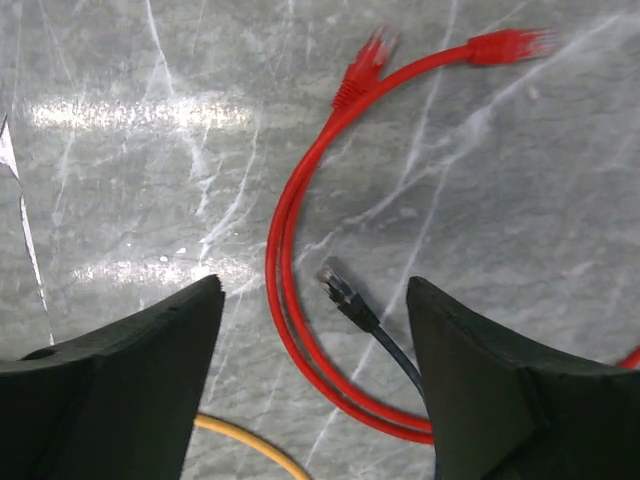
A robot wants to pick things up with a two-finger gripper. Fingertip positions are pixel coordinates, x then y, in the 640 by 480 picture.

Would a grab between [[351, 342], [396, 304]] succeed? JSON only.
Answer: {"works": true}

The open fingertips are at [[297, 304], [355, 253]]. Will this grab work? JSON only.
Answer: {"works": false, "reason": "slips"}

